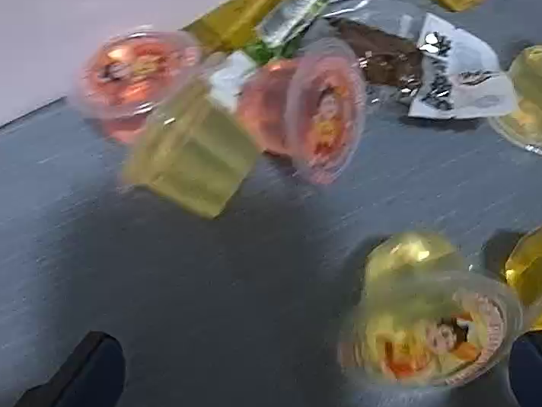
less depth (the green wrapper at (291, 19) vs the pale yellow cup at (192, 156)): The pale yellow cup.
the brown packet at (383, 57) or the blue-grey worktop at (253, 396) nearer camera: The blue-grey worktop.
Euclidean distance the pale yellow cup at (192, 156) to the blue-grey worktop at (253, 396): 7 cm.
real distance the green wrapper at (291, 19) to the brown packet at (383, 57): 4 cm.
